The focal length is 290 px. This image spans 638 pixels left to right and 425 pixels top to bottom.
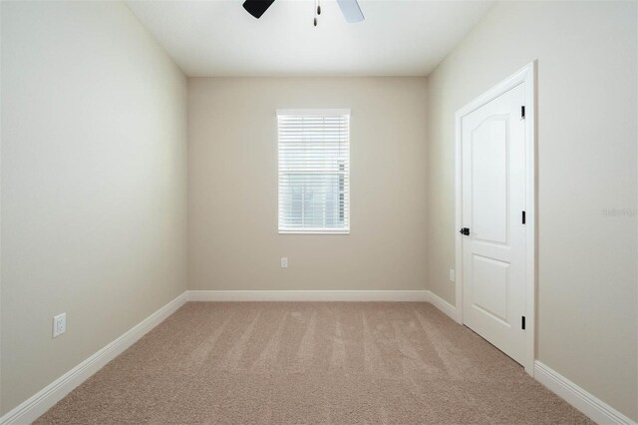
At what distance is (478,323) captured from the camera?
2.67m

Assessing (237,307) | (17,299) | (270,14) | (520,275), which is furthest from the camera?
(237,307)

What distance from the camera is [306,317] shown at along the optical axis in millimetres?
3107

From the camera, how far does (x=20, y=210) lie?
5.03 ft

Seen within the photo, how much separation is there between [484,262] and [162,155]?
3329 millimetres

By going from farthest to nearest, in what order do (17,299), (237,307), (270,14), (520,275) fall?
(237,307)
(270,14)
(520,275)
(17,299)

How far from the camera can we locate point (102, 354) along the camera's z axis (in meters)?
2.13

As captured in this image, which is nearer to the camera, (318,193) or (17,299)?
(17,299)

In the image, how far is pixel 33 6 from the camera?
1.61 meters

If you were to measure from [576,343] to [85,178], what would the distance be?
3.25 meters

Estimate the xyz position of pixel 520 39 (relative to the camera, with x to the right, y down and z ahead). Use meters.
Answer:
(1.46, -1.25, 2.10)

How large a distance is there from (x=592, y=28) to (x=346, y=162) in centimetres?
244

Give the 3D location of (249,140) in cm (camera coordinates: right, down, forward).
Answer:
(-87, -91, 366)

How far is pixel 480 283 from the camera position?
8.64ft

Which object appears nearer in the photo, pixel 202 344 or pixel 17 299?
pixel 17 299

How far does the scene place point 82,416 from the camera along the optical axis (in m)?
1.62

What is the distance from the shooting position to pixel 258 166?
367cm

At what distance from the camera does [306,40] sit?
9.47ft

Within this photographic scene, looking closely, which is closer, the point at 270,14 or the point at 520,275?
the point at 520,275

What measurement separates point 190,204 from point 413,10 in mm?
3155

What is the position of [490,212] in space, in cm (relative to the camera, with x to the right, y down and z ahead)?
(147, 0, 248)

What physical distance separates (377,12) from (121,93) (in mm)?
2240

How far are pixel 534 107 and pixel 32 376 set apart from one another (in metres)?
3.45
